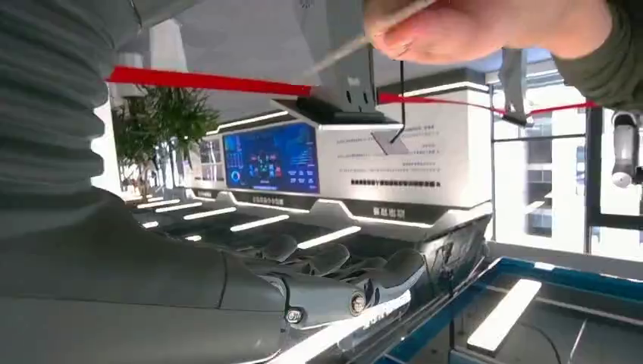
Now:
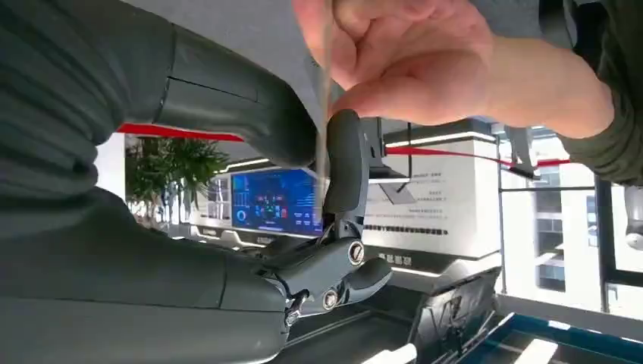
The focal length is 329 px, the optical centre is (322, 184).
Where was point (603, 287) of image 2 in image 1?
[587, 230]
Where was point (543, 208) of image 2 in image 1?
[534, 160]
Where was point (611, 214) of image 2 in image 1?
[599, 160]
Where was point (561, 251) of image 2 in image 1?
[549, 199]
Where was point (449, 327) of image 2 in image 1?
[441, 271]
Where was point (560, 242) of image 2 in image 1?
[549, 191]
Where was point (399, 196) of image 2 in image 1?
[393, 147]
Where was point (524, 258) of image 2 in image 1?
[514, 207]
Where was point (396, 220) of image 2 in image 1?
[390, 174]
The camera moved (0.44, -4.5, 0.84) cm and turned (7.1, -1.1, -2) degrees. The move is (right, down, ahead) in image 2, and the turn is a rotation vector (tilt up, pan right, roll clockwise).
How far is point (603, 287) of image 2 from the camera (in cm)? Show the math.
Same point in image 1: (587, 230)
Lens distortion: small
With the camera's turn undone = (587, 230) rotated by (-7.1, 1.1, 2) degrees = (603, 283)
Disparity in y = 283 - 287 = -4 px, too small to triangulate
Depth: about 465.6 cm
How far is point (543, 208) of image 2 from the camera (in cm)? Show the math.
Same point in image 1: (534, 160)
Lens distortion: small
With the camera's turn undone = (534, 160) rotated by (-7.1, 1.1, 2) degrees = (543, 208)
Disparity in x = 543 - 543 = 0 px, too small to triangulate
Depth: about 539.7 cm
